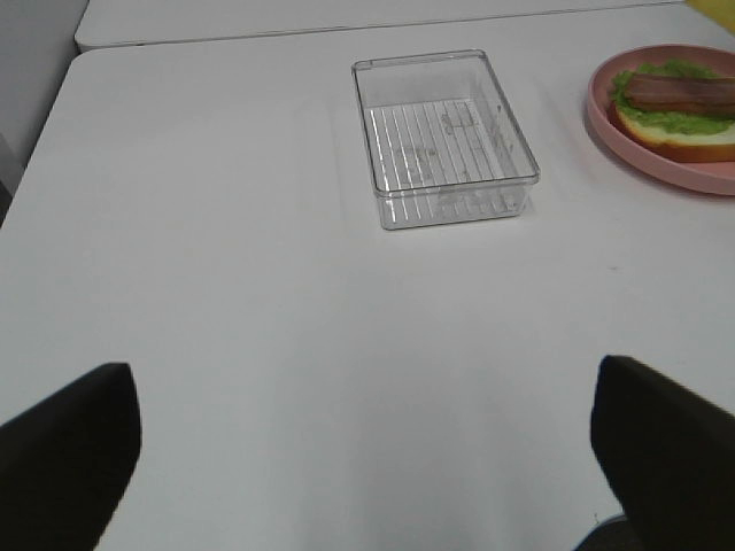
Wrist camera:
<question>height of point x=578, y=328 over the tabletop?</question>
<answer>about 0.000m</answer>
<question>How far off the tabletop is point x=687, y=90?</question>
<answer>about 0.041m</answer>
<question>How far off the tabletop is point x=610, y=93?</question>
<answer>about 0.016m</answer>
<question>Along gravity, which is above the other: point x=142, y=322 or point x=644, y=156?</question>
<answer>point x=644, y=156</answer>
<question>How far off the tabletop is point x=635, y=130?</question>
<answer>about 0.023m</answer>
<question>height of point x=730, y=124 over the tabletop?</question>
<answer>about 0.025m</answer>
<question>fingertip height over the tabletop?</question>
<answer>about 0.243m</answer>
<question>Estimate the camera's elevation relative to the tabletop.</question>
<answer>about 0.356m</answer>
